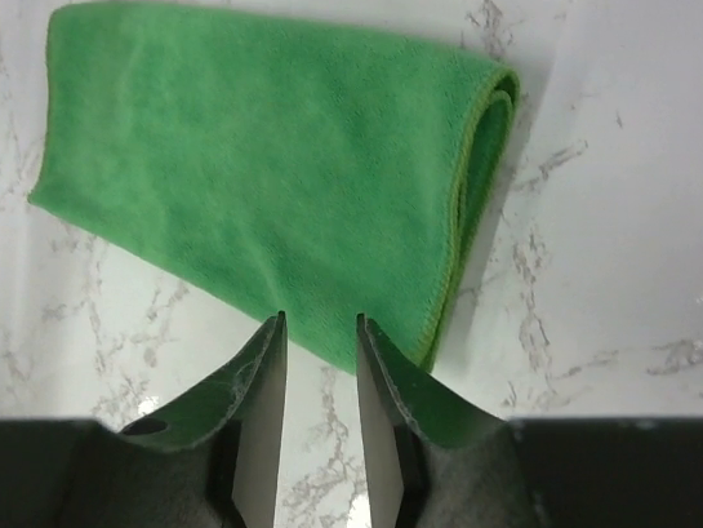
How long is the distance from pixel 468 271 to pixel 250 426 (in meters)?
0.157

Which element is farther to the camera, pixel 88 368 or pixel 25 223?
pixel 25 223

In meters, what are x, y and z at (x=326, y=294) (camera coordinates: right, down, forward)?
(-0.012, 0.015, 0.242)

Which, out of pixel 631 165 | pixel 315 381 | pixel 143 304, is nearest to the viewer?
pixel 631 165

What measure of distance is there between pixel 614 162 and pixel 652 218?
24 mm

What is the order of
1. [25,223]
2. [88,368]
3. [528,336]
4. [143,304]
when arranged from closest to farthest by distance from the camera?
1. [528,336]
2. [143,304]
3. [88,368]
4. [25,223]

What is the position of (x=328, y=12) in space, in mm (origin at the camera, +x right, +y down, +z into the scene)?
(-11, -122, 242)

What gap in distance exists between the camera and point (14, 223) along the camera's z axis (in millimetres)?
417

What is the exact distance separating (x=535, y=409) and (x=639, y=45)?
0.143 meters

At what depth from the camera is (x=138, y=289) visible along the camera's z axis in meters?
0.337

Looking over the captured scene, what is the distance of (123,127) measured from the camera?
303mm

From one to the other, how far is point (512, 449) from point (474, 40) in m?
0.207

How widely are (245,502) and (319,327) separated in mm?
169

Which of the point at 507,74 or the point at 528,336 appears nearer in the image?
the point at 507,74

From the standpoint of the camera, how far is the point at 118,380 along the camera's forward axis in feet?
1.182

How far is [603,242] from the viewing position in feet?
0.635

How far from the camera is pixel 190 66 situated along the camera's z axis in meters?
0.269

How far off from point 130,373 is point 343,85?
255mm

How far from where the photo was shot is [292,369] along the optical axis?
0.904 feet

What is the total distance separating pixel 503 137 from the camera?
20.0 centimetres

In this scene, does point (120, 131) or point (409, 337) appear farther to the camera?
point (120, 131)

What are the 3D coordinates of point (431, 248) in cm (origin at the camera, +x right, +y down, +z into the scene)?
(3.2, -0.6, 20.6)

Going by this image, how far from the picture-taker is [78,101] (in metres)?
0.319
